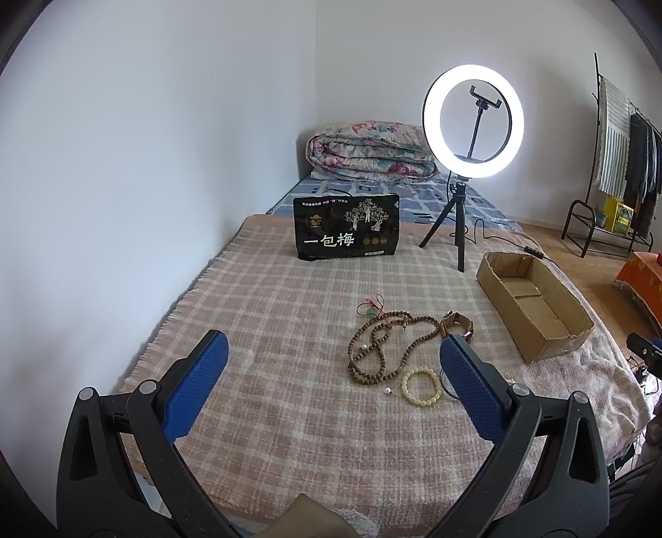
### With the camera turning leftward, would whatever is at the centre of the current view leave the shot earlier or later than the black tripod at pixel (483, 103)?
Later

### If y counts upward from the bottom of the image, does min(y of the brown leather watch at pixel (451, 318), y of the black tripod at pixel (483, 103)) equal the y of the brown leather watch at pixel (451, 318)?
Yes

